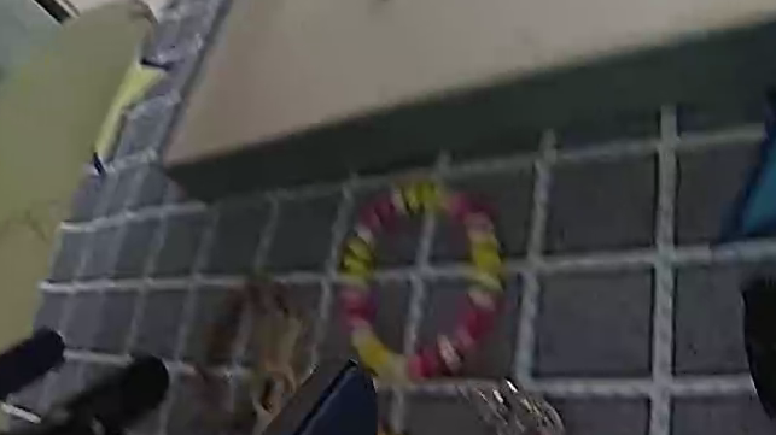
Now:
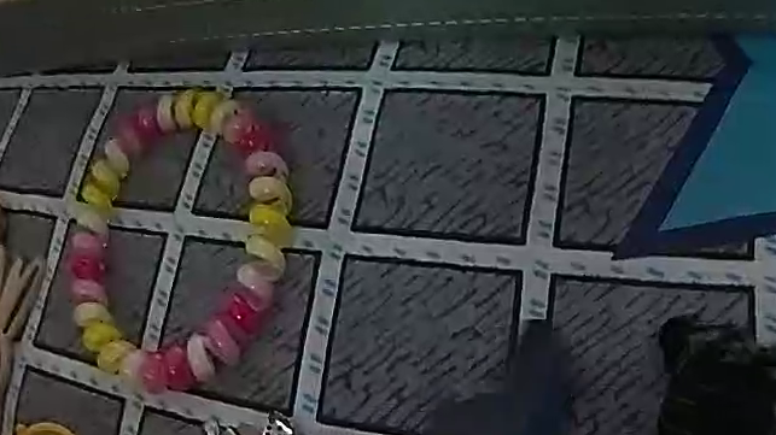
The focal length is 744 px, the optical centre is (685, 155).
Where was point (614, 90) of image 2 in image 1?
[703, 140]
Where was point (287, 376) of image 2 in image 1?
[509, 354]
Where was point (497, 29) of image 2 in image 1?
[621, 113]
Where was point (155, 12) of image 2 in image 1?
[380, 135]
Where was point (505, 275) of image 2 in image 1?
[644, 269]
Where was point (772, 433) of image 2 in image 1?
out of view
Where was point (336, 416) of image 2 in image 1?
[544, 373]
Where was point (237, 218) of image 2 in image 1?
[463, 261]
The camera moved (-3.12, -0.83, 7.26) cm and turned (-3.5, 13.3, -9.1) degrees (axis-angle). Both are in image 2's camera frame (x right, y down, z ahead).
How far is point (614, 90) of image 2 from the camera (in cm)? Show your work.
In image 1: (703, 140)
Lens distortion: small
With the camera's turn undone = (703, 140) rotated by (3.5, -13.3, 9.1) degrees = (534, 83)
Shift in x = 534 - 614 = -80 px
Pixels from centre = 534 - 685 = -151 px
Depth = (focal length * move right - pixels from centre * move ahead) / shift = (744 * (-3.12) - (-151) * 7.26) / (-80) = (-2321.28 - (-1096.26)) / (-80) = -1225.02 / (-80) = 15.3 cm
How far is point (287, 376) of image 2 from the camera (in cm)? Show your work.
In image 1: (509, 354)
Lens distortion: too large to triangulate
Estimated depth ≈ 12.3 cm
